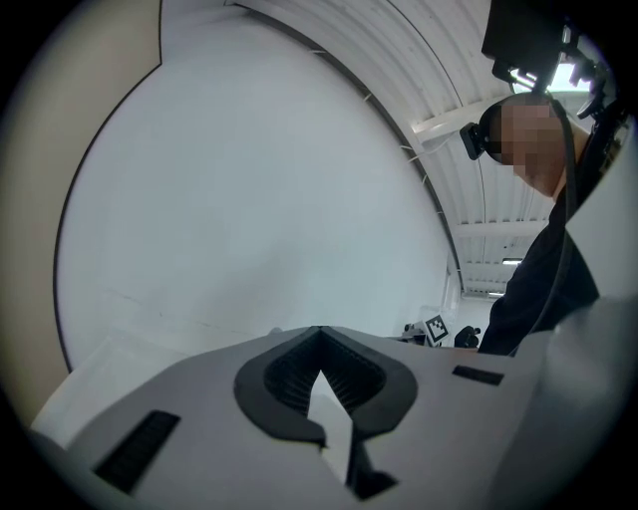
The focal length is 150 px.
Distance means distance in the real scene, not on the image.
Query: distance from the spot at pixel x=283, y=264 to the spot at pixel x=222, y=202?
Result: Roughly 30.7 cm.
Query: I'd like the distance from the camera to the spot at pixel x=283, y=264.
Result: Roughly 56.3 cm.
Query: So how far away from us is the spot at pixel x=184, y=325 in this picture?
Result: Roughly 35.6 cm.
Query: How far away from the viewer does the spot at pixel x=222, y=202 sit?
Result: Roughly 43.3 cm.
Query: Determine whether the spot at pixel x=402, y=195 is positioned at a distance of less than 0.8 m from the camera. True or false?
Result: False.
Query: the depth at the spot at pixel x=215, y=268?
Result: Roughly 42.4 cm.
